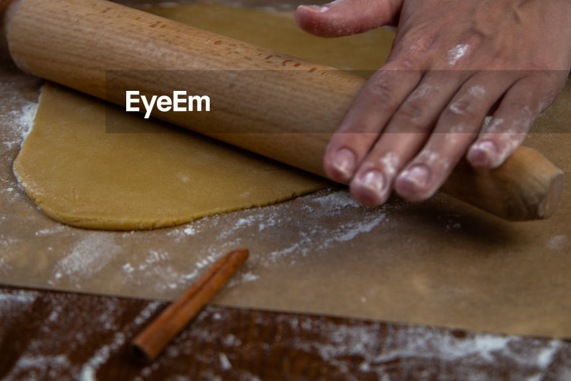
The span of the cinnamon stick at 187,306 from edge to edge is 0.013 m.
Given the rolled dough at 163,149 and the cinnamon stick at 187,306, the farther one from the lens is the rolled dough.
